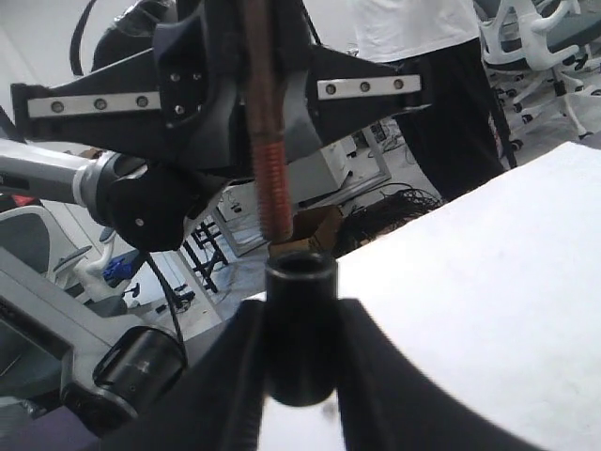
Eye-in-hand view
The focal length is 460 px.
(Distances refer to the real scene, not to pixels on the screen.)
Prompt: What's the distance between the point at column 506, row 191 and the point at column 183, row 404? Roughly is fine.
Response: about 73 centimeters

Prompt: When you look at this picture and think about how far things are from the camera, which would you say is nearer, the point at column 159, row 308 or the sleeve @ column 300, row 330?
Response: the sleeve @ column 300, row 330

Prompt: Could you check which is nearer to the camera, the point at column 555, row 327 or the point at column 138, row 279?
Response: the point at column 555, row 327

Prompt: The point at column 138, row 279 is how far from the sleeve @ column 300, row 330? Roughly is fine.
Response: about 298 centimeters

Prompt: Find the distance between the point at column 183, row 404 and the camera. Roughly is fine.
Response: about 7 centimeters

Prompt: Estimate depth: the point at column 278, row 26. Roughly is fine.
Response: about 12 centimeters

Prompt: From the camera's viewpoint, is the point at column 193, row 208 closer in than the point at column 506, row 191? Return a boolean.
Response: true

